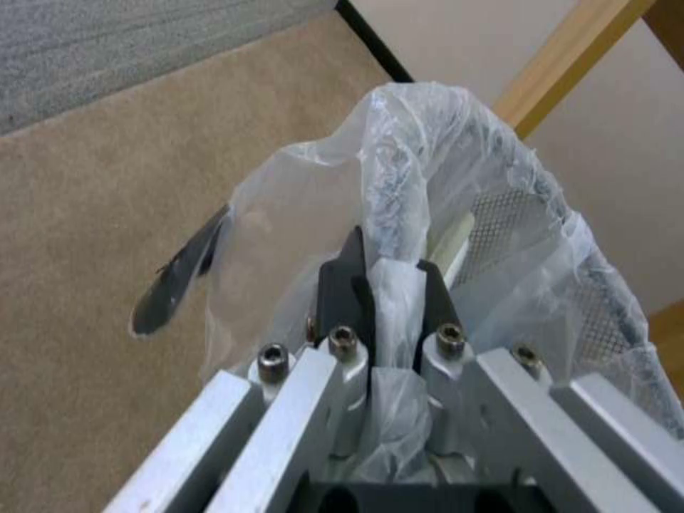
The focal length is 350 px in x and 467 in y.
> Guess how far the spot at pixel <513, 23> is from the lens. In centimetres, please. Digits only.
101.5
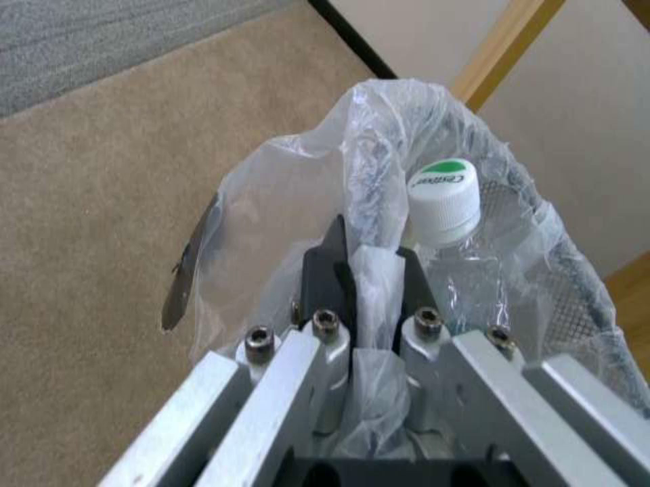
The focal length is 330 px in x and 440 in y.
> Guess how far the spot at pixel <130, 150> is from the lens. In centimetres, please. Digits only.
53.9
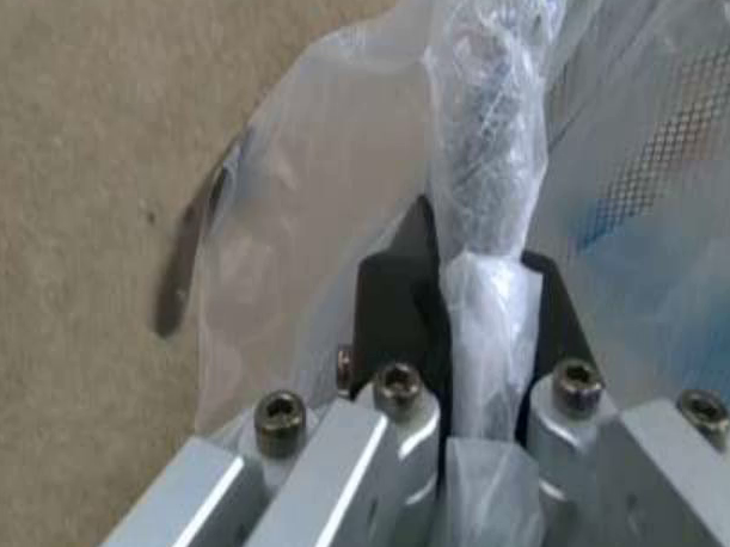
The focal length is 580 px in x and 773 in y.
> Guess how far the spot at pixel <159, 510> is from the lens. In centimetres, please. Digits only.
7.9
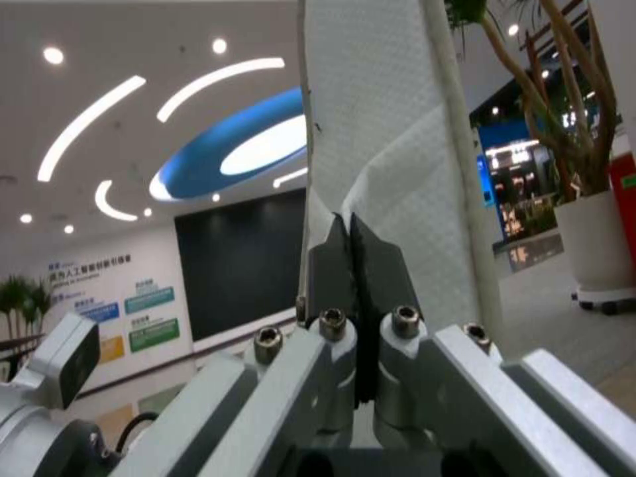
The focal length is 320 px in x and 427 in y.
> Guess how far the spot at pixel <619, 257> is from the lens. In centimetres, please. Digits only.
154.0
